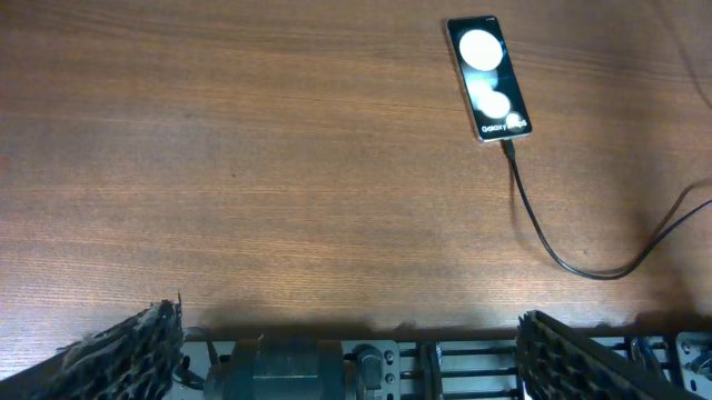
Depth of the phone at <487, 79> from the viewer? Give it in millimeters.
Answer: 442 millimeters
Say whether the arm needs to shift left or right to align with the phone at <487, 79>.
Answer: Right
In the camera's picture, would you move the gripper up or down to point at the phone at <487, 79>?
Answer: Up
